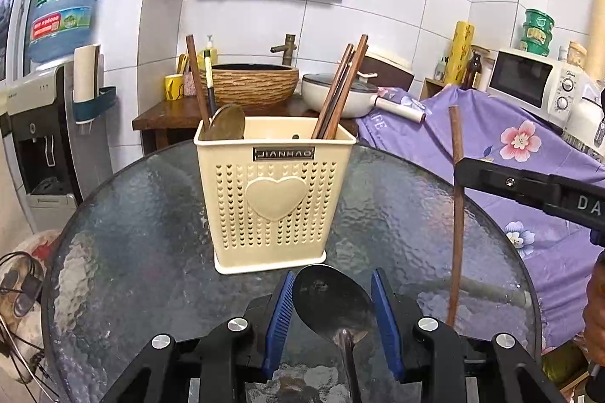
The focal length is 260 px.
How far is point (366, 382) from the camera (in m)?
0.20
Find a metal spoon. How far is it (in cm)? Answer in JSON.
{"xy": [335, 305], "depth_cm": 12.3}
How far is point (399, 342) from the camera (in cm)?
7.3
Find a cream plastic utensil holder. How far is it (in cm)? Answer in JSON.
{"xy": [275, 197], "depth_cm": 23.8}
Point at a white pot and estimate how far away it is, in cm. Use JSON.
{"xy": [360, 105], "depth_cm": 85.6}
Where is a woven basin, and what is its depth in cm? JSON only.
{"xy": [253, 83], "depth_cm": 75.1}
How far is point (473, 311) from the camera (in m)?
0.28
